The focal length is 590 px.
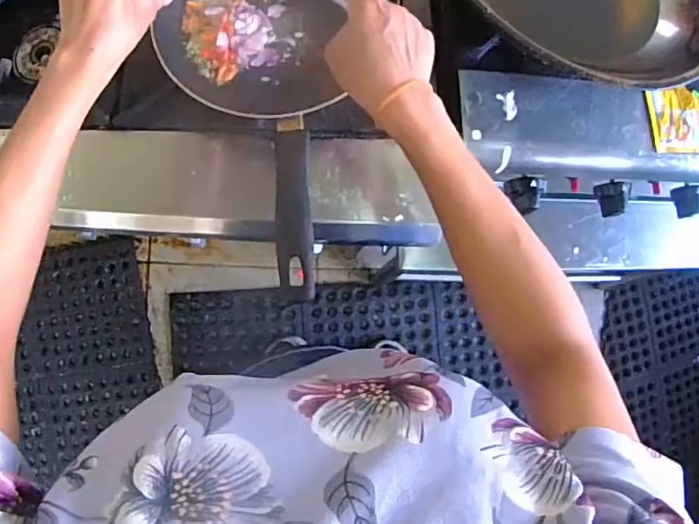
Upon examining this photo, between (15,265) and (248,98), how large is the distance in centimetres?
32.5

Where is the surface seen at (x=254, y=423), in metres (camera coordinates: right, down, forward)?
(-0.040, 0.071, 0.251)

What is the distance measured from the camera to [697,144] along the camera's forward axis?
60.8 centimetres

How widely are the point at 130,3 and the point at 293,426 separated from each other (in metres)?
0.313

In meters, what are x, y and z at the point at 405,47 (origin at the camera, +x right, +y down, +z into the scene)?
(0.042, -0.149, 0.397)

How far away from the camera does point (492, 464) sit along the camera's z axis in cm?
23.7

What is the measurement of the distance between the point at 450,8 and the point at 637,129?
0.255 meters

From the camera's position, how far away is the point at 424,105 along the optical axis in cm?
38.9

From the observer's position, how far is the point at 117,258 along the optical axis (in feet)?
4.415

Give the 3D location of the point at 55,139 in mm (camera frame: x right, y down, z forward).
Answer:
(-189, -75, 340)

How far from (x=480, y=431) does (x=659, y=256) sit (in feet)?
2.771

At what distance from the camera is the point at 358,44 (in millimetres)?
394

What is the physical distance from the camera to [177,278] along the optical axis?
1372 millimetres

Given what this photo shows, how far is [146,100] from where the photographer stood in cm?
56.8

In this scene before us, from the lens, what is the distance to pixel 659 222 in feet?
3.074

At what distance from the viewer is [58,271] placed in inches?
52.61
